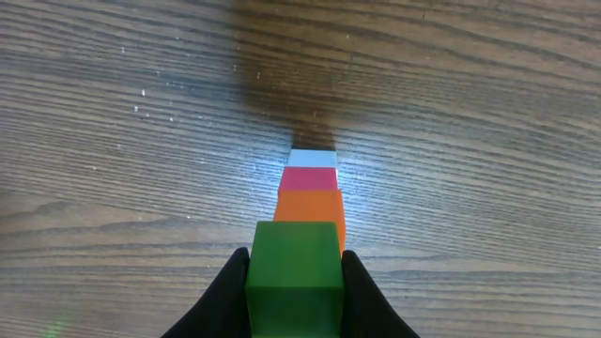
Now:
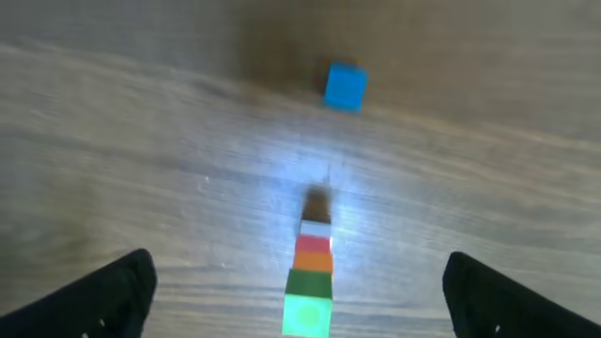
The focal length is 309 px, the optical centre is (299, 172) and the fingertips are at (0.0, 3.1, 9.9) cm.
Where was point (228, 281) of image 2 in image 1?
[198, 237]
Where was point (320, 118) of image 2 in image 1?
out of view
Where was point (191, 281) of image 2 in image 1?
[148, 240]
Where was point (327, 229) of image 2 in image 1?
[328, 156]
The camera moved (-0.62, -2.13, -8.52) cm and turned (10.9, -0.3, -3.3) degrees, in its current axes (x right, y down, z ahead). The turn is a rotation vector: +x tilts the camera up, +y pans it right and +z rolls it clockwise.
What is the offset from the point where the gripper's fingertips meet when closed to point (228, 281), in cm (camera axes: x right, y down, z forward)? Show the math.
Same point in image 1: (198, 237)
Lens distortion: small
With the camera's turn undone = (198, 237) rotated by (-10.9, 0.3, 3.3) degrees = (188, 295)
Disparity in x = 188 - 228 = -40 px
Pixels from centre = 188 - 299 = -111 px
Depth = (focal length * move right - pixels from centre * move ahead) / disparity = (309 * (-0.62) - (-111) * (-8.52)) / (-40) = (-191.58 - 945.72) / (-40) = -1137.3 / (-40) = 28.4 cm
Right of the camera = (x - centre x) * depth / focal length = (228 - 299) * 28.4 / 309 = -6.5 cm
Down from the camera = (y - centre y) * depth / focal length = (281 - 172) * 28.4 / 309 = 10.0 cm
From the fingertips = (right, down, depth) - fingertips = (-6.5, 10.0, 28.4) - (0.0, 3.1, 9.9) = (-6.5, 6.9, 18.5) cm
Between the fingers? no
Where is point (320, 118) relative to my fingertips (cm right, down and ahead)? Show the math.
Same point in image 1: out of view, so can't triangulate
Depth: about 24.5 cm
Right of the camera = (x - centre x) * depth / focal length = (320 - 299) * 24.5 / 309 = 1.7 cm
Down from the camera = (y - centre y) * depth / focal length = (118 - 172) * 24.5 / 309 = -4.3 cm
From the fingertips = (right, down, depth) - fingertips = (1.7, -4.3, 24.5) - (0.0, 3.1, 9.9) = (1.7, -7.4, 14.6) cm
Between the fingers? no
